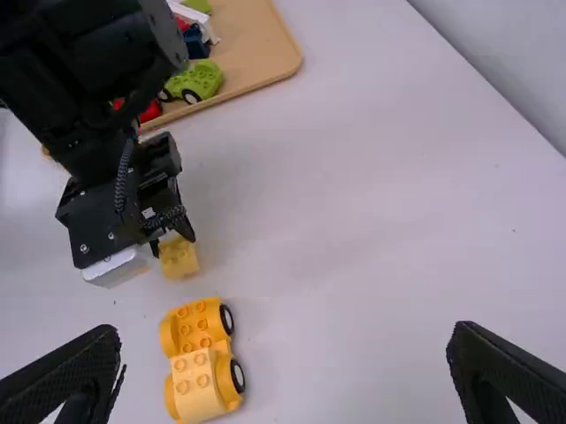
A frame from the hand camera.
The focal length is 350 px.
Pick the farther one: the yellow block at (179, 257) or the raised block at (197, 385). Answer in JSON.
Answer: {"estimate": "yellow block"}
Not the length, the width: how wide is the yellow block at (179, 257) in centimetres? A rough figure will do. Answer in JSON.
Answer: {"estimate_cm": 4}
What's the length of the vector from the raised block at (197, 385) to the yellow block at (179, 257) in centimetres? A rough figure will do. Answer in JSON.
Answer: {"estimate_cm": 12}
